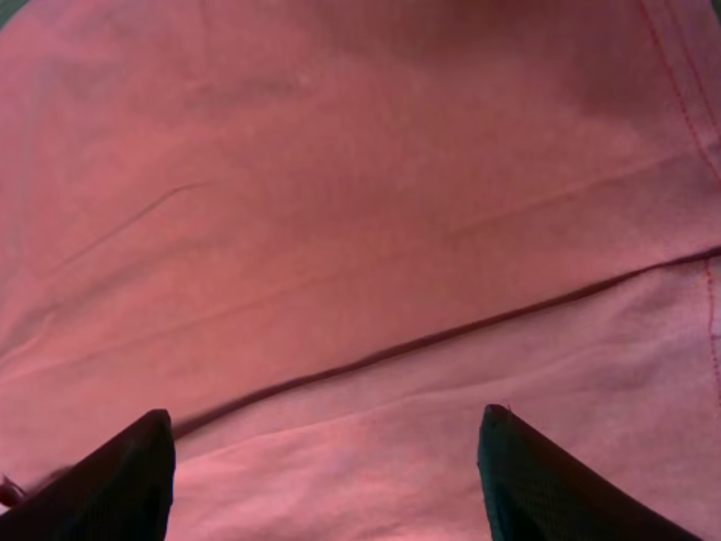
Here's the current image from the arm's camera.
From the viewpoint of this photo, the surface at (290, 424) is 250 mm away.
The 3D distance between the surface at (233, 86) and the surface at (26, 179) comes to 149 mm.
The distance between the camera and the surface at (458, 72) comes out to 183 mm.
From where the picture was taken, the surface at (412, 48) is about 185 mm away.
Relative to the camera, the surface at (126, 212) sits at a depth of 248 mm.
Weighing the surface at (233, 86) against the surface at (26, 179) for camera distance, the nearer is the surface at (233, 86).
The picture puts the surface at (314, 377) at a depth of 240 mm.
